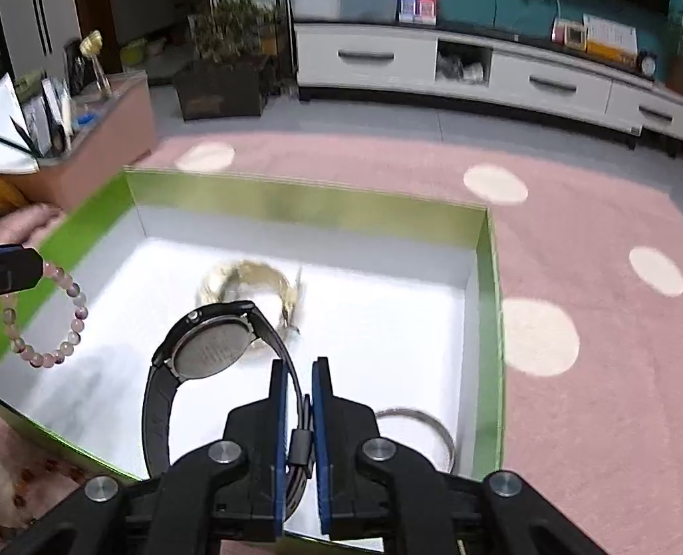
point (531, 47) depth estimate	55.0 inches
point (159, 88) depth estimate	83.6 inches
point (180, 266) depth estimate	12.1 inches
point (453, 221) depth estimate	10.1 inches
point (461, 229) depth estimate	10.2 inches
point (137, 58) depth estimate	102.0 inches
